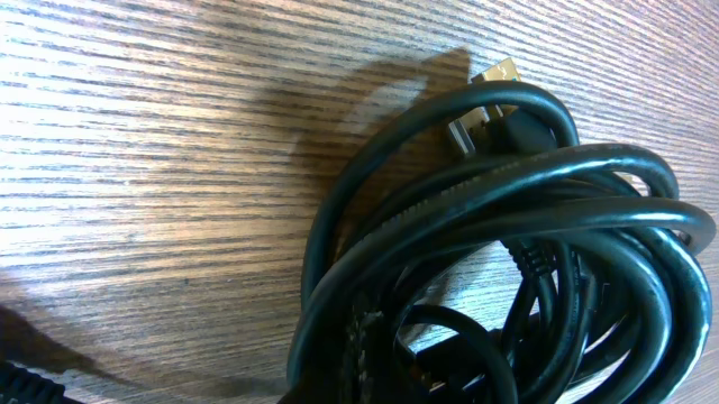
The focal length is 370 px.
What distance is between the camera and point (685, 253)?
0.075 meters

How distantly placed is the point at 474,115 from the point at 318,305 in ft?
0.203

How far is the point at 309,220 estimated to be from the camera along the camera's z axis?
9.5 centimetres

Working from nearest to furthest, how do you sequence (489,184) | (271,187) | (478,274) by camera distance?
(489,184), (271,187), (478,274)

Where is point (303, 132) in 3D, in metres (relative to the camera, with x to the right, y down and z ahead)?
(-0.013, -0.017, 0.086)

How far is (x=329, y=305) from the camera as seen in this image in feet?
0.246

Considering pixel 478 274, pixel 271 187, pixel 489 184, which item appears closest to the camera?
pixel 489 184

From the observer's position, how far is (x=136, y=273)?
0.262 ft

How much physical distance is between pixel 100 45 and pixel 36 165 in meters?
0.025

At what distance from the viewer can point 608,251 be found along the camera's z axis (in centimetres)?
7.5

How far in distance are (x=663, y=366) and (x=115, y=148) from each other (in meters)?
0.136

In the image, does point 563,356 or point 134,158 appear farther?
point 563,356

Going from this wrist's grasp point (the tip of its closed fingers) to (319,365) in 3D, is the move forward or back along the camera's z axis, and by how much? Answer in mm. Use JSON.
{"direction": "back", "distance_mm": 29}

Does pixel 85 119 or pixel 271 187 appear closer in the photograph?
pixel 85 119

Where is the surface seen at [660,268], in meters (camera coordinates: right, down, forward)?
(0.065, 0.014, 0.078)

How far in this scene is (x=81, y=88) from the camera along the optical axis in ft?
0.212

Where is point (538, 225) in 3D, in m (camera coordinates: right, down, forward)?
(0.033, 0.004, 0.067)

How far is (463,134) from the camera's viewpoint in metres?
0.095

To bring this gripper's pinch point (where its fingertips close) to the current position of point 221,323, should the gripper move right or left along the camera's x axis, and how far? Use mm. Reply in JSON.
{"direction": "left", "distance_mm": 35}

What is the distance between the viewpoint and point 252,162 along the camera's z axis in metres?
0.083

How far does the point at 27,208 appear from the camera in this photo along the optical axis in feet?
0.220

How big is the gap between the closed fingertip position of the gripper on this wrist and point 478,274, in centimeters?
5.9

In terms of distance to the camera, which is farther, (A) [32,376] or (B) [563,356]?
(B) [563,356]

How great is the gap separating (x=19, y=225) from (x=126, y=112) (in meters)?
0.029

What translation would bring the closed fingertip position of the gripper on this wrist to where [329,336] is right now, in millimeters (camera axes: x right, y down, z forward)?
(-6, -5, -17)

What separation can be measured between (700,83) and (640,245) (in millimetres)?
135
